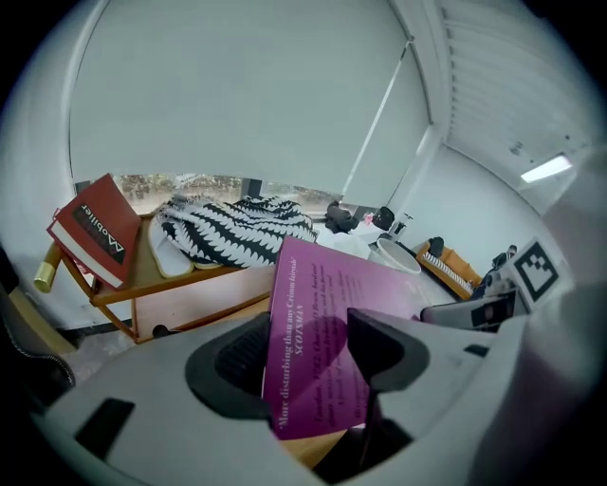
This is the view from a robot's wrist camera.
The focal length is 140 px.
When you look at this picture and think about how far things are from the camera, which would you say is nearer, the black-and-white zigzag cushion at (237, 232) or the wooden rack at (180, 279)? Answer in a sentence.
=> When the black-and-white zigzag cushion at (237, 232) and the wooden rack at (180, 279) are compared by distance to the camera, the closer is the wooden rack.
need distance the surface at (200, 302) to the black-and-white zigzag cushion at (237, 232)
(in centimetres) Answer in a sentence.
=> The real-world distance between the surface at (200, 302) and the black-and-white zigzag cushion at (237, 232) is approximately 32.0 cm.
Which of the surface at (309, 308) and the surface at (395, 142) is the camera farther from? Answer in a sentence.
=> Checking the surface at (309, 308) against the surface at (395, 142), the farther from the camera turns out to be the surface at (395, 142).
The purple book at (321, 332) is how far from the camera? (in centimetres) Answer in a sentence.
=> The purple book at (321, 332) has a depth from the camera of 10.5 cm.
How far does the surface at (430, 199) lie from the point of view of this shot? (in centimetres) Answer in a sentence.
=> The surface at (430, 199) lies at roughly 256.8 cm from the camera.
